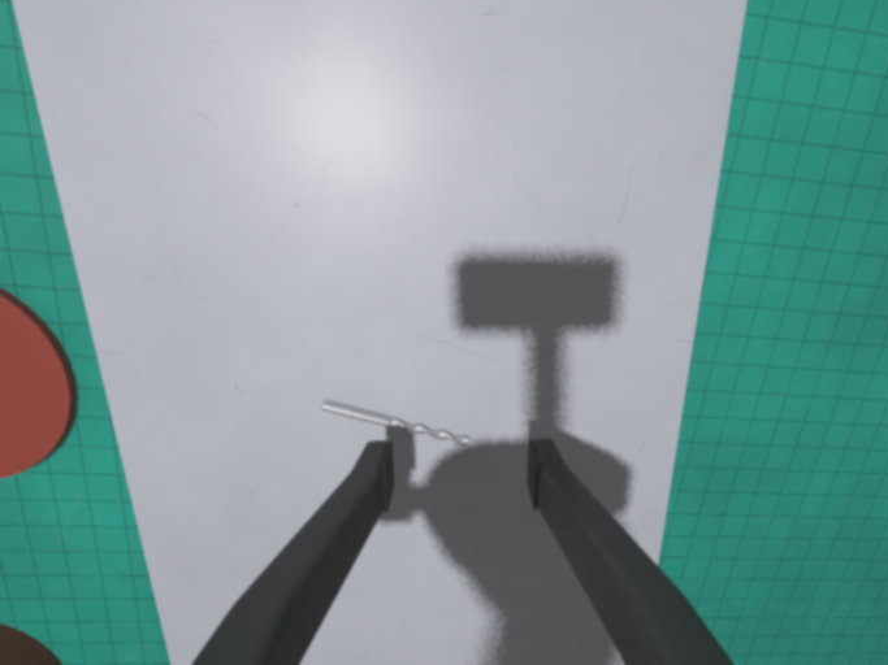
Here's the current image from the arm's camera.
**Question:** How far ahead, along the approach direction, is the drill bit from the gripper fingers?
a. 2.2 centimeters b. 4.2 centimeters
**Answer:** a

**Question:** How far up or down in the gripper frame must the TCP shift to be aligned with the drill bit?
**Answer:** up 0.6 centimeters

**Question:** Question for the scene: gripper goes 5.3 centimeters ahead in its facing direction — is the surface at column 349, row 368 still beyond it?
a. Yes b. No
**Answer:** b

**Question:** What is the lateral distance, with direction, from the gripper tips to the drill bit?
a. left 3.3 centimeters b. right 3.3 centimeters
**Answer:** a

**Question:** fingertips to the surface at column 72, row 459, forward component along the gripper's pointing direction only?
**Answer:** 1.8 centimeters

**Question:** Alignment to the surface at column 471, row 324, two components please: lateral and vertical.
a. right 0.5 centimeters, down 5.1 centimeters b. right 0.5 centimeters, up 5.1 centimeters
**Answer:** b

**Question:** how far do I still have to push forward to be even with the surface at column 471, row 324
a. 1.3 centimeters b. 2.8 centimeters
**Answer:** b

**Question:** Shift the hand to face the surface at column 349, row 368: how much over and up or down?
a. left 5.0 centimeters, down 3.2 centimeters b. right 5.0 centimeters, up 3.2 centimeters c. left 5.0 centimeters, up 3.2 centimeters d. right 5.0 centimeters, down 3.2 centimeters
**Answer:** c

